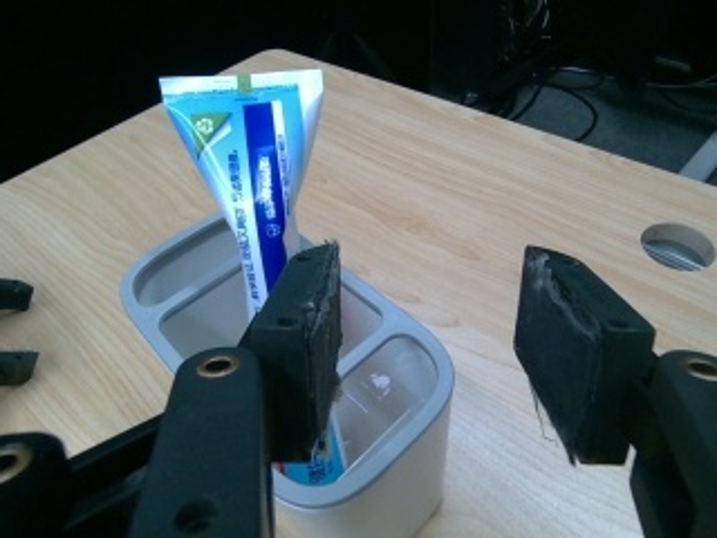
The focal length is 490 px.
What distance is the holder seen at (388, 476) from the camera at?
6.1 in.
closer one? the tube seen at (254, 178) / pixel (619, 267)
The tube seen at (254, 178).
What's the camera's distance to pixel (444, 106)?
19.8 in.
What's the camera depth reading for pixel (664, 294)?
12.3 in.
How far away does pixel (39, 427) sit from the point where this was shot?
12.1 in.
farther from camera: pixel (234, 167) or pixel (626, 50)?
Pixel (626, 50).
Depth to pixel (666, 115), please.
60.6 in.
